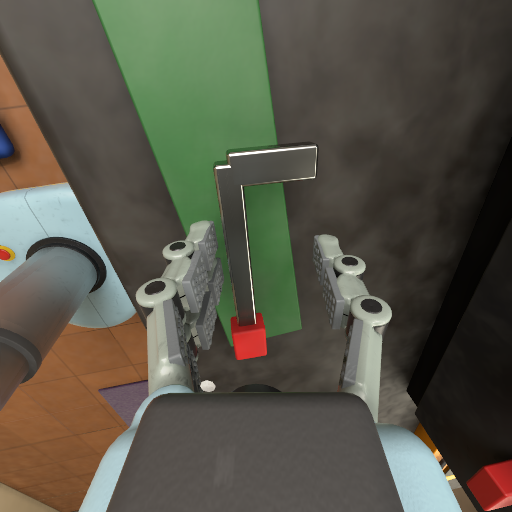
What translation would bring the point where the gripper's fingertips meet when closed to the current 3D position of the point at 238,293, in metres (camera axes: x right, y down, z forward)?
(-0.017, 0.024, 0.010)

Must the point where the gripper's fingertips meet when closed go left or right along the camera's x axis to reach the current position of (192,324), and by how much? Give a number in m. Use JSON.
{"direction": "left", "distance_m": 0.035}

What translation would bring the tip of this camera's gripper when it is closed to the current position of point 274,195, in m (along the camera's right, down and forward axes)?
(0.008, -0.045, 0.032)

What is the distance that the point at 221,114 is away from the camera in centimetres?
14.7

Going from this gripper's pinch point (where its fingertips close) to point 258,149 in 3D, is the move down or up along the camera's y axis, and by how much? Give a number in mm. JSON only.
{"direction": "up", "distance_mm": 51}

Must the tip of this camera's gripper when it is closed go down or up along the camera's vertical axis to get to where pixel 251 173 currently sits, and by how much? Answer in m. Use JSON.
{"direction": "up", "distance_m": 0.041}

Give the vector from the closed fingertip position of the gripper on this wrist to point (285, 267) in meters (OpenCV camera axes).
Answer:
(0.020, 0.010, 0.068)

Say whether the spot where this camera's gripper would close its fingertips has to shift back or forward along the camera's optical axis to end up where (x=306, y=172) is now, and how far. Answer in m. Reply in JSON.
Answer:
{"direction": "back", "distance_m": 0.024}

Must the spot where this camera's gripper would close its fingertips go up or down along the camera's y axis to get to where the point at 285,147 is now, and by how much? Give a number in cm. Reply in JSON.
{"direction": "up", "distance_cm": 5.2}

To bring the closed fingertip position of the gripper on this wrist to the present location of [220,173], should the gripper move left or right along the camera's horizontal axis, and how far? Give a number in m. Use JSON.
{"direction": "left", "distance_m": 0.023}

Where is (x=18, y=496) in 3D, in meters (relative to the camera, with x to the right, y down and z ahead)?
(-1.867, 1.890, 1.906)

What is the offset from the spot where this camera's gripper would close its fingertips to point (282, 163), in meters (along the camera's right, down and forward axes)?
(0.007, -0.045, -0.028)

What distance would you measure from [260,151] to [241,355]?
0.140 metres

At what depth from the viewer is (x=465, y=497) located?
2.075 meters

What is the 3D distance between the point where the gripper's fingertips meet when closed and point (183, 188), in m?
0.076

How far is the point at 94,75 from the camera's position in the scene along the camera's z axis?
0.138m

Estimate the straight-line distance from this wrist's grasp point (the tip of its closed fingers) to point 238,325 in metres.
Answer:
0.059

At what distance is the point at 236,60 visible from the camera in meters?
0.134
